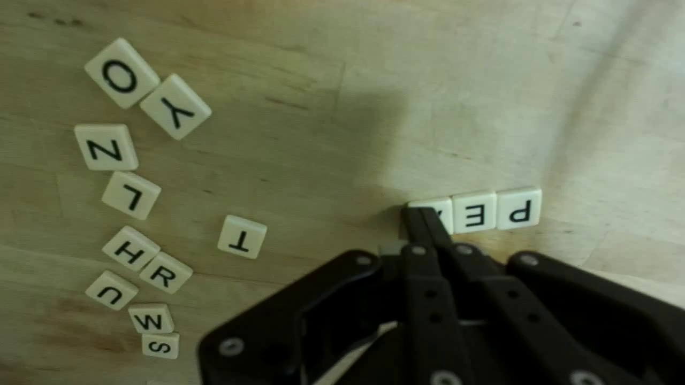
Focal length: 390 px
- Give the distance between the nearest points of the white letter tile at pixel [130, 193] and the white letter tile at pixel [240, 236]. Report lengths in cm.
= 2.8
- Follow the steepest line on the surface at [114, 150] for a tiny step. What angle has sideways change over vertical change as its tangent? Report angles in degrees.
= 89
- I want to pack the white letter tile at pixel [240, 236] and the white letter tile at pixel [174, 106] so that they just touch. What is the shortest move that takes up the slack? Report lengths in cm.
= 4.0
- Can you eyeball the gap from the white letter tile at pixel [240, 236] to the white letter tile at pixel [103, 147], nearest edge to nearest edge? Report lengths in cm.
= 4.0
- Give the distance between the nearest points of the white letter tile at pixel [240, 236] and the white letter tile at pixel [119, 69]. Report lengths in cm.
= 5.7
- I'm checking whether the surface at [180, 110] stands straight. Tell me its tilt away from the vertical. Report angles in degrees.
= 88
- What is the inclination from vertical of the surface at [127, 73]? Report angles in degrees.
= 88
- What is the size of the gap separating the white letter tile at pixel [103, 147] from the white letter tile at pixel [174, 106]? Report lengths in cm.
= 1.2
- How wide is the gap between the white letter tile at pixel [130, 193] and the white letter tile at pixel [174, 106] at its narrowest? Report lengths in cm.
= 2.6
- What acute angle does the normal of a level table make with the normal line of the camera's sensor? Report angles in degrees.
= 32
